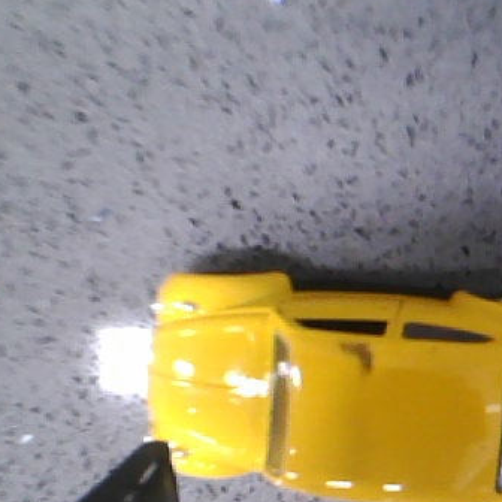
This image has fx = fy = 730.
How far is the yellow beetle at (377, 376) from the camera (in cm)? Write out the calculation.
Real size ≈ 4.3 cm
Endpoints: (364, 501), (386, 295)
Size in the image = sqrt((386 - 364)^2 + (501 - 295)^2) = 207 px
Depth = focal length * real size / size in the image = 730 * 4.3 / 207 = 15.2 cm
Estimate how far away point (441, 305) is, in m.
0.158
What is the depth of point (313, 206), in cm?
18.1
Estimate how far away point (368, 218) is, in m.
0.180
